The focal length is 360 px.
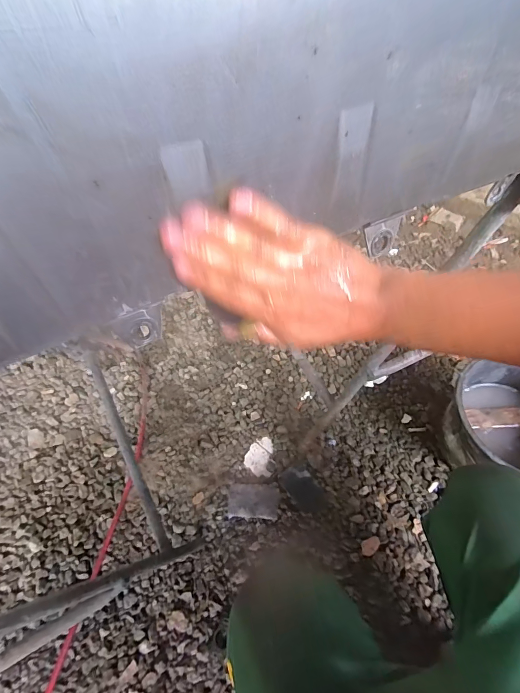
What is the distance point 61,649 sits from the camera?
698 millimetres

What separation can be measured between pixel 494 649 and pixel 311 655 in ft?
0.652

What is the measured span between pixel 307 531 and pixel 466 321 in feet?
2.264

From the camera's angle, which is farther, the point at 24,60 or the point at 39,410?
the point at 39,410

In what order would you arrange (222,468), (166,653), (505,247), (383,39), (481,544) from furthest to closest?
1. (505,247)
2. (222,468)
3. (166,653)
4. (481,544)
5. (383,39)

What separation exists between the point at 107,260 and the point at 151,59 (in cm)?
11.4

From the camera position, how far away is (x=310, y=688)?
0.400 m

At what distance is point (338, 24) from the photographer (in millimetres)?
207

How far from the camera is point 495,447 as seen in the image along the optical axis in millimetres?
754

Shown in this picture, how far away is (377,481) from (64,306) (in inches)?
31.42

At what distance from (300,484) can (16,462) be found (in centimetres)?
73.2

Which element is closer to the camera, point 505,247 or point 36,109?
point 36,109

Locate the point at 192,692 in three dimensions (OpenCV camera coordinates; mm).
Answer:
(-125, 640, 661)

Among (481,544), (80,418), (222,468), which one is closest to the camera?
(481,544)

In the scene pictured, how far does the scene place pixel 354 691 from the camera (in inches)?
15.60

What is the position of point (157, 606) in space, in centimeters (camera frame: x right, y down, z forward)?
(-20.9, 53.2, 73.2)

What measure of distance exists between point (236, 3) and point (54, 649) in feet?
3.304

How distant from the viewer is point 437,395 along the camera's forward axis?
95.7 centimetres

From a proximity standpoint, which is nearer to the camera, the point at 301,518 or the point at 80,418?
the point at 301,518

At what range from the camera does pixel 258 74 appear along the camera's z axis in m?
0.204

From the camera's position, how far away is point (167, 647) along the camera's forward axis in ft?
2.284

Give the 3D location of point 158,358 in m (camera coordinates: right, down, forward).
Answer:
(-0.307, 0.036, 1.079)

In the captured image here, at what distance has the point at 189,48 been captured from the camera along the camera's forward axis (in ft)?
0.599
